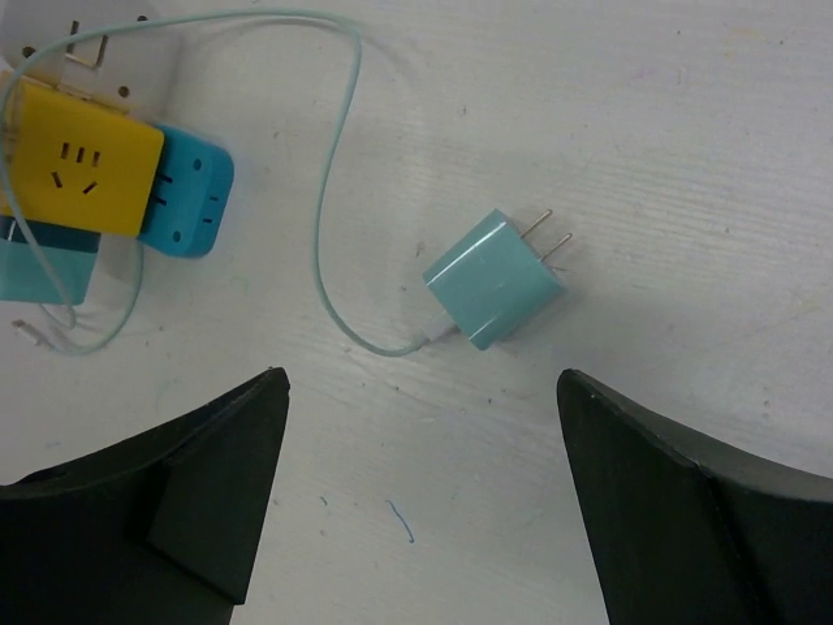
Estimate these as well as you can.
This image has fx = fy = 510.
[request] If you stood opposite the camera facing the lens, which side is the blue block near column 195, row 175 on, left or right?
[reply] right
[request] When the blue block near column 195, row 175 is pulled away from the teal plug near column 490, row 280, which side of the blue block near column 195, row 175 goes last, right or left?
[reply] right
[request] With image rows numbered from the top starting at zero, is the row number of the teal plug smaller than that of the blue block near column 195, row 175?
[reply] no
